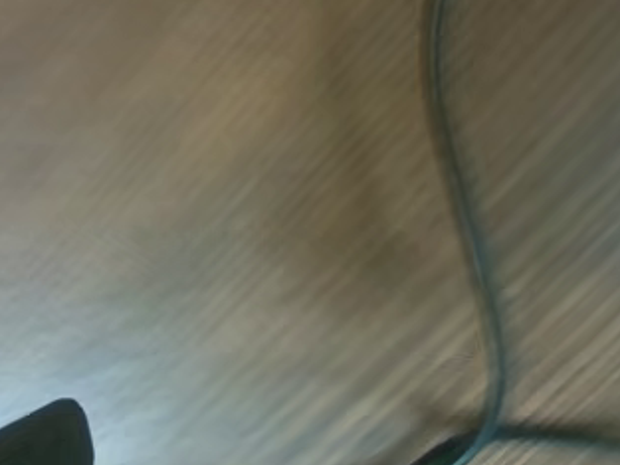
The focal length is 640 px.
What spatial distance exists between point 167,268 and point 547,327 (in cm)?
8.4

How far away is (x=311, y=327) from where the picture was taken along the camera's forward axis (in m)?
0.144

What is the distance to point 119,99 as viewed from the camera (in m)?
0.140

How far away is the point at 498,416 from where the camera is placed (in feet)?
0.468

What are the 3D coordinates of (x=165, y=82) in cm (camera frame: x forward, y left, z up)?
(13.9, 3.0, 3.2)

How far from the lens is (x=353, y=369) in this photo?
0.473 feet

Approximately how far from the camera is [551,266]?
13.6cm

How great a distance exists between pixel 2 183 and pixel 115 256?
0.092 ft

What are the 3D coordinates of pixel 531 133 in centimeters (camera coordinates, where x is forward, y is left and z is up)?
(13.2, -4.8, 2.1)

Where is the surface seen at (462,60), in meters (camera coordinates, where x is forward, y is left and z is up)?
(0.132, -0.032, 0.037)

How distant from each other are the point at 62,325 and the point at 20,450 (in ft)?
0.224

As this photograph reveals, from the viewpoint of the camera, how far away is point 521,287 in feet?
0.452

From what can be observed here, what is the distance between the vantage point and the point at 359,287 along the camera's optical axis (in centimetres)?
14.1

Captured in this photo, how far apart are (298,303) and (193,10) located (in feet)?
0.216

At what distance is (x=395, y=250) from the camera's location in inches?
5.49

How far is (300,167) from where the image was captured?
13.9 cm

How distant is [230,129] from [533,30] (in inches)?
2.67
